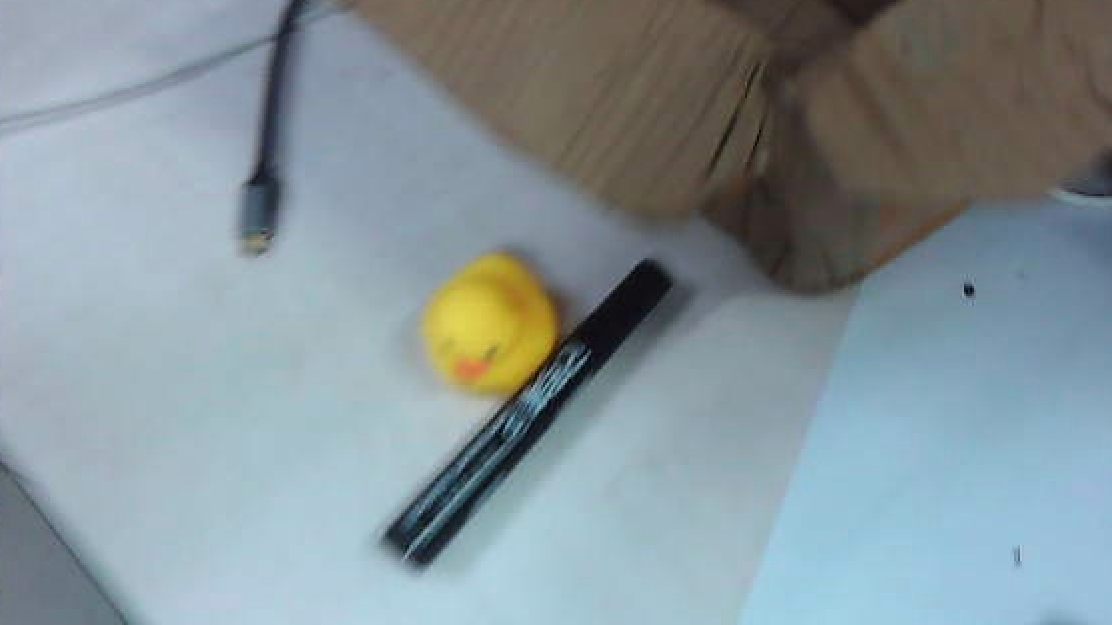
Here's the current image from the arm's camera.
width of the yellow duck at 490,324?
a: 5 centimetres
b: 8 centimetres
a
